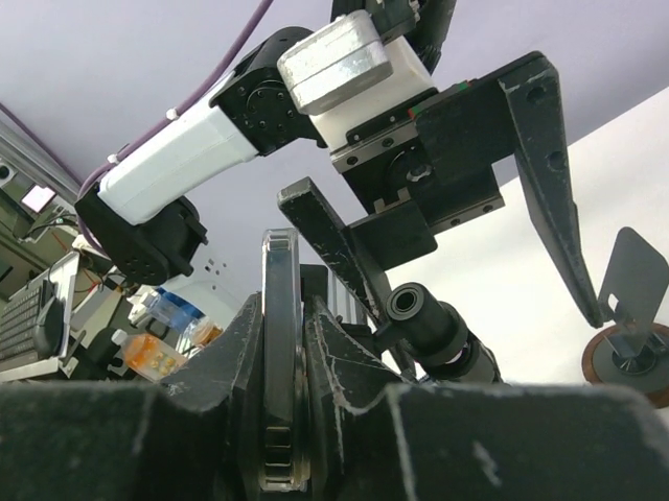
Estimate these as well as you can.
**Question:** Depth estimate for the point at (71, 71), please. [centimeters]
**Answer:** 68 centimeters

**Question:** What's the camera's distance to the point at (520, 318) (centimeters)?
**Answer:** 59 centimeters

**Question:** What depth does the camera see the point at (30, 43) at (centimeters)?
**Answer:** 65 centimeters

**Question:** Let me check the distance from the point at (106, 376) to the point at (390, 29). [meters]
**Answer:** 3.17 meters

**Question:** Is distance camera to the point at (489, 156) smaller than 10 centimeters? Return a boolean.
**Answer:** false

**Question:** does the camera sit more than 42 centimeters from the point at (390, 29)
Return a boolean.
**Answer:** false

